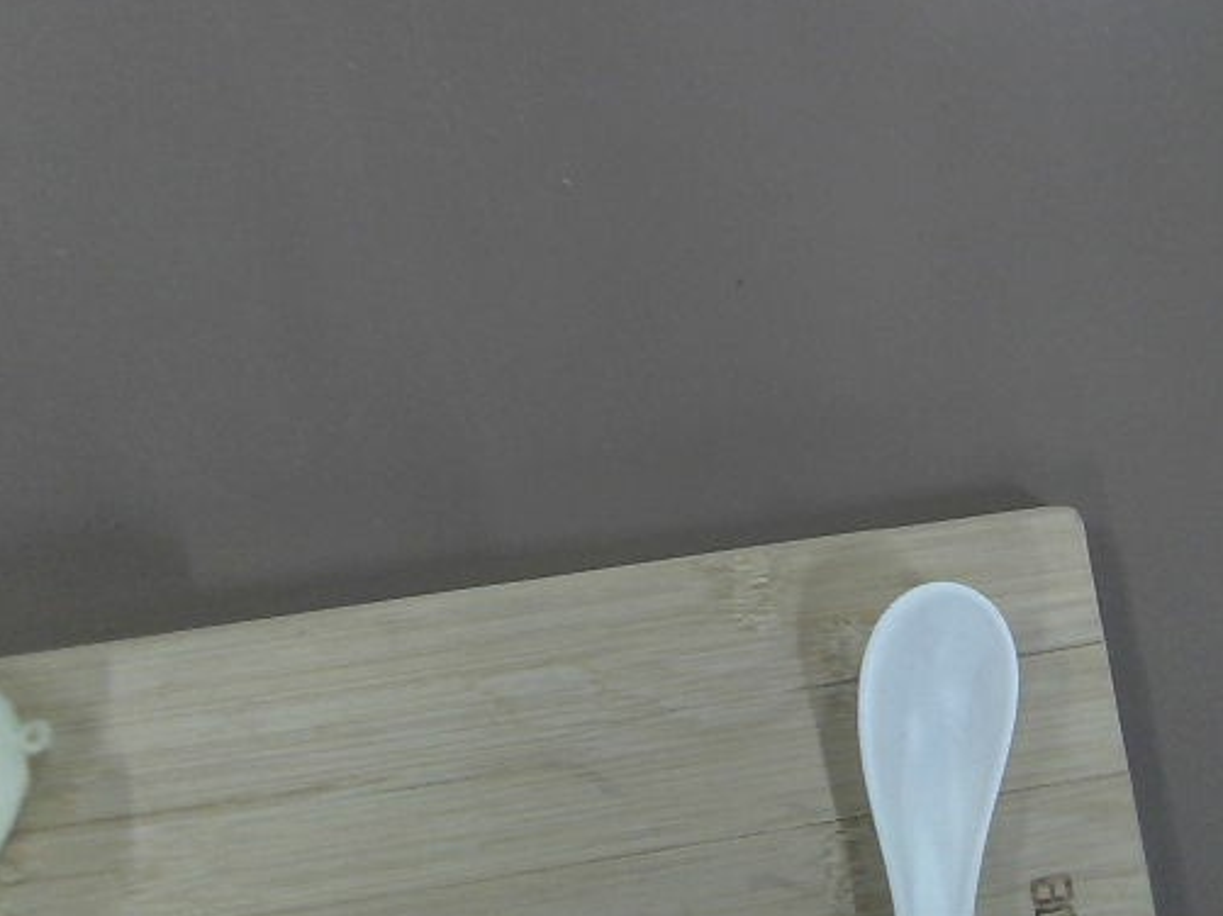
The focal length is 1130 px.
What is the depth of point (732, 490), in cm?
29.1
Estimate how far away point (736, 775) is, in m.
0.263
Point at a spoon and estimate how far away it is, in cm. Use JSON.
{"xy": [941, 666], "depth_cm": 25.5}
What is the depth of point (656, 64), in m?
0.308
